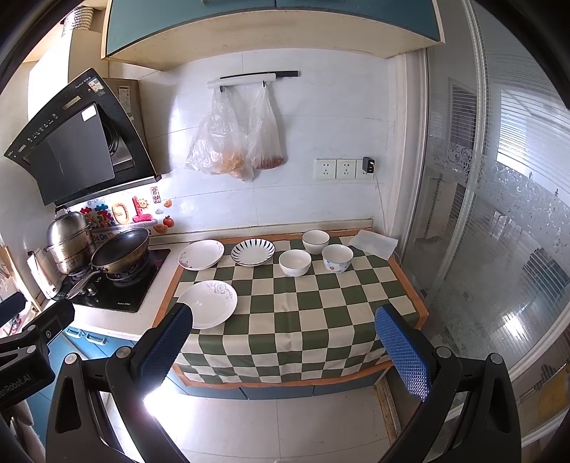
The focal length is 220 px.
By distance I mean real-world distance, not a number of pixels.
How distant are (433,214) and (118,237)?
4.292 ft

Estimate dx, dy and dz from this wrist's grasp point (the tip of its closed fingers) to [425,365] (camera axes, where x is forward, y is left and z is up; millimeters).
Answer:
(-70, -52, -10)

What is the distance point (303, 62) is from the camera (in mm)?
605

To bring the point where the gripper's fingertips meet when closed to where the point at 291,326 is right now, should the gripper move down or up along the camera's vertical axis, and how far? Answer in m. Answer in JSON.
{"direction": "down", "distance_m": 0.197}

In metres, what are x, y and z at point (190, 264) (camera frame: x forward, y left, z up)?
(0.839, 0.381, -0.092)

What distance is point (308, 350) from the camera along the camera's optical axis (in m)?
0.566

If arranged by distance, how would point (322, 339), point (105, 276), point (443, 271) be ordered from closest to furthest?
point (322, 339)
point (443, 271)
point (105, 276)

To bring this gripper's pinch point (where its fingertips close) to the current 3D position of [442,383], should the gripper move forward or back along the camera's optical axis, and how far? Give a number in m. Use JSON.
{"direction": "back", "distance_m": 0.081}

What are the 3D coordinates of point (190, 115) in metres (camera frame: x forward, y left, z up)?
(0.689, 0.358, 0.484)

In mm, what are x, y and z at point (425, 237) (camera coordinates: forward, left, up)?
(728, -548, 17)

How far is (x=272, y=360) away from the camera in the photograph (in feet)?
1.915

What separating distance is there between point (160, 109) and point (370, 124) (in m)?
0.845

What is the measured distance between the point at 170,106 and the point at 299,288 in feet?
2.757

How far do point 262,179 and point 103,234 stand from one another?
3.158ft

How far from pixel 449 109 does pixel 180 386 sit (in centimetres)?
156.5

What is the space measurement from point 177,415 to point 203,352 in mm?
794

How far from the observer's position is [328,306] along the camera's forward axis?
626 millimetres

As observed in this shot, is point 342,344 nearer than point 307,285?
Yes

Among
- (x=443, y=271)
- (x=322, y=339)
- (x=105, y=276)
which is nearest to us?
(x=322, y=339)

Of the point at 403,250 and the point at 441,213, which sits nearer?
the point at 441,213

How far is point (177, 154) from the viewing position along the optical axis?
2.529ft

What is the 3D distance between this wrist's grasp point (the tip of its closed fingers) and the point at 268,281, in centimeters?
61.7

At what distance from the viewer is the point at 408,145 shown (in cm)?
65.4

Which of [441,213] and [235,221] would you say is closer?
[441,213]

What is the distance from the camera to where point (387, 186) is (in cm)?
88.2

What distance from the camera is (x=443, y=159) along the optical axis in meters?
0.543

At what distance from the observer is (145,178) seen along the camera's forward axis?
2.385 ft
